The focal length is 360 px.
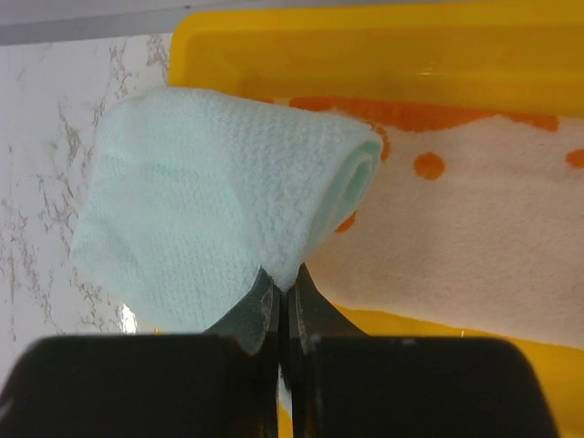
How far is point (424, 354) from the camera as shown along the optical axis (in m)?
0.033

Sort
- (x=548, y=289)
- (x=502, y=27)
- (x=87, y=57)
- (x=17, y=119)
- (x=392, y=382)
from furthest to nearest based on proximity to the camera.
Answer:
(x=17, y=119), (x=87, y=57), (x=548, y=289), (x=502, y=27), (x=392, y=382)

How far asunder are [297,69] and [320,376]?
229 mm

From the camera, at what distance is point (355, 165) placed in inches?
5.22

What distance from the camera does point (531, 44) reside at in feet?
0.575

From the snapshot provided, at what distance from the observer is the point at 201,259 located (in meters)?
0.179

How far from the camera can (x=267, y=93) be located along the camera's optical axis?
0.253m

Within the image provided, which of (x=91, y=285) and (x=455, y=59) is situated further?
(x=91, y=285)

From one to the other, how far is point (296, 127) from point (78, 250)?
16.0 cm

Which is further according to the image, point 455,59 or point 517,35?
point 455,59

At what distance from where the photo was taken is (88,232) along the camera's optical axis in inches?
8.32

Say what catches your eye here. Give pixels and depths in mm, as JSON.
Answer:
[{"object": "cream towel", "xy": [474, 237], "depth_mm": 197}, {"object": "yellow tray", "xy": [365, 55], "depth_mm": 203}, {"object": "mint towel", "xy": [202, 210], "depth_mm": 175}]

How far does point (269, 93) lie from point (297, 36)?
63 mm

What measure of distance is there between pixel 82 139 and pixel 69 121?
2.0cm

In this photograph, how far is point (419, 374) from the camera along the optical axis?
0.032 metres

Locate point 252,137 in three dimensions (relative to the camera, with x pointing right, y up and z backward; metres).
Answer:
(-0.015, 0.033, -0.143)

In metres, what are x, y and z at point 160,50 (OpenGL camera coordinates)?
(-0.102, 0.132, -0.277)

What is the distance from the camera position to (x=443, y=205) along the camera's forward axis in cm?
20.2
